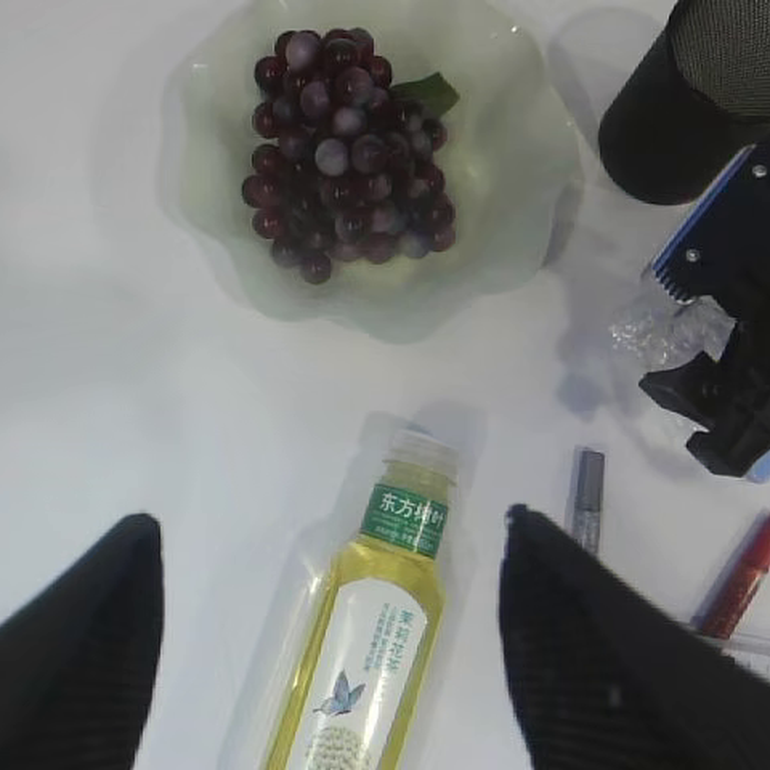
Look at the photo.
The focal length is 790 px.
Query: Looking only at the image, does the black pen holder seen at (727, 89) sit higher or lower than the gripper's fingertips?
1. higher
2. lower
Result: 1. higher
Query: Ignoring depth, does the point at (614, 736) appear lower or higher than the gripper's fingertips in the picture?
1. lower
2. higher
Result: 1. lower
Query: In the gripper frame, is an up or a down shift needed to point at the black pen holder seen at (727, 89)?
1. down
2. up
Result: 2. up
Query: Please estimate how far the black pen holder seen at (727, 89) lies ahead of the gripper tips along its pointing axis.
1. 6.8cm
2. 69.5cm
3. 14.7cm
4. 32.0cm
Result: 4. 32.0cm
